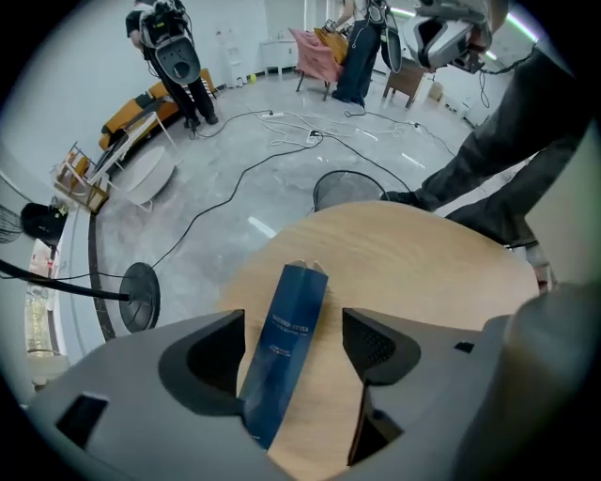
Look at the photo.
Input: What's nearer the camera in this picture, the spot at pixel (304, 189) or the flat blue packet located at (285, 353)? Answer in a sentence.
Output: Of the flat blue packet located at (285, 353) and the spot at pixel (304, 189), the one nearer the lens is the flat blue packet located at (285, 353).
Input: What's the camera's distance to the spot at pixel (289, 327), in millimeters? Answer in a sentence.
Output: From where the picture was taken, the spot at pixel (289, 327) is about 83 millimeters away.
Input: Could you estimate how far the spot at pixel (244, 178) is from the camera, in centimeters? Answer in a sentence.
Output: The depth of the spot at pixel (244, 178) is 75.7 centimeters.
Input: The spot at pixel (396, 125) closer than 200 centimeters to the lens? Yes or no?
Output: yes
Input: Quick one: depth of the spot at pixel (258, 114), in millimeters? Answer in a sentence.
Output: The depth of the spot at pixel (258, 114) is 1088 millimeters.
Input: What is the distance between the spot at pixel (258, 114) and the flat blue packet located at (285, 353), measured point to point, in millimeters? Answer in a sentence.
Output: The Euclidean distance from the spot at pixel (258, 114) to the flat blue packet located at (285, 353) measures 1702 millimeters.
